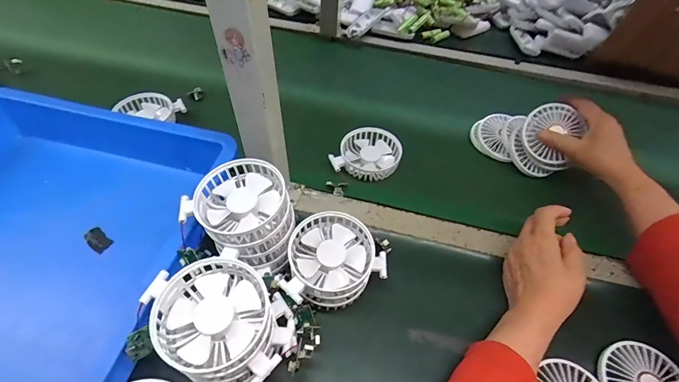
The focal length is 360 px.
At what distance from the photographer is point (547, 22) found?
2.415ft

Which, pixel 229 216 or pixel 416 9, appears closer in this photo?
pixel 229 216

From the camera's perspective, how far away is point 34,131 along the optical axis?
0.519 meters

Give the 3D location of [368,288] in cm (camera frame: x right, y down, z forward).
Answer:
(3.5, 12.0, 44.3)

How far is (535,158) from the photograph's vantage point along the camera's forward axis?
53.1 centimetres

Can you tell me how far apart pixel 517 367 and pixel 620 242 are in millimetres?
245

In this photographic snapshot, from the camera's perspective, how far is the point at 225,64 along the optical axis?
345mm

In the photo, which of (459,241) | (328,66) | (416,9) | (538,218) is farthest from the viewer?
(416,9)

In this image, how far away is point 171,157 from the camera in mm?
503

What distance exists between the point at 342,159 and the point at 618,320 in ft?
1.251

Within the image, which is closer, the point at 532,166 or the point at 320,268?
the point at 320,268

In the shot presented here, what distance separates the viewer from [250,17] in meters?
0.303

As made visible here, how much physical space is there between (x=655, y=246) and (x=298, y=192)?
437mm

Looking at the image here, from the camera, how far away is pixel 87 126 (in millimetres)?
493

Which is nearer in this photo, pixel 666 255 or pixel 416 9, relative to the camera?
pixel 666 255

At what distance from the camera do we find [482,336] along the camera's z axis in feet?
1.426

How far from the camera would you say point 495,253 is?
18.26 inches

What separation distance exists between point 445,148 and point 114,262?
0.549 metres

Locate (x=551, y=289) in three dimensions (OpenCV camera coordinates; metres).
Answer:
(0.223, 0.103, 0.380)

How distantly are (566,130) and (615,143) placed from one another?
0.194ft

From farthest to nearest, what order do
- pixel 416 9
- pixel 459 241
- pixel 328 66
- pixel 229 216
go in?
pixel 416 9 → pixel 328 66 → pixel 459 241 → pixel 229 216

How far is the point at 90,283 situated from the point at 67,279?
30 mm

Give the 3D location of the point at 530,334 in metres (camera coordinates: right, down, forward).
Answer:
(0.206, 0.155, 0.391)
